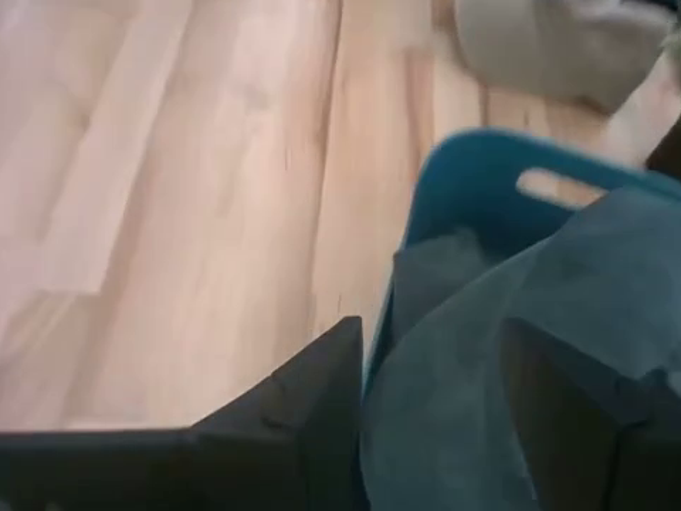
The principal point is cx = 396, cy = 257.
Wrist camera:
Where does the beige hat lie, in cm, relative to the point between the gripper's closed fingertips? Use camera axes x right, y forward, z up. Answer: (14.8, 31.7, 21.3)
